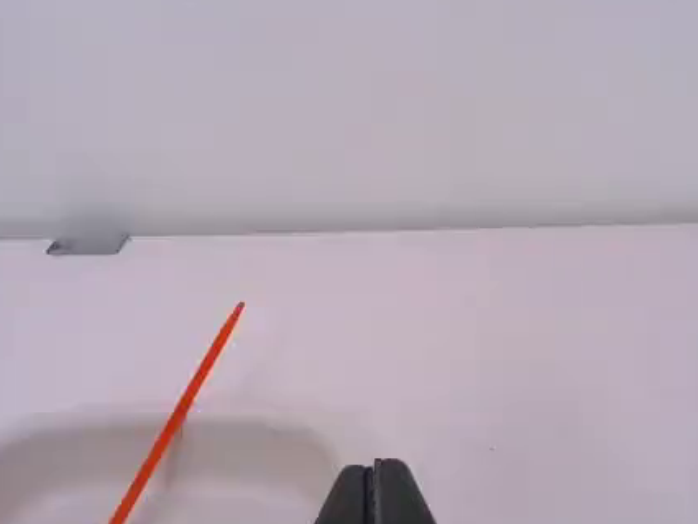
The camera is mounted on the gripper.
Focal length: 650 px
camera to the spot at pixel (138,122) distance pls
Approximately 0.56 m.
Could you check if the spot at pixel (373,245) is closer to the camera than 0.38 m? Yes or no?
no
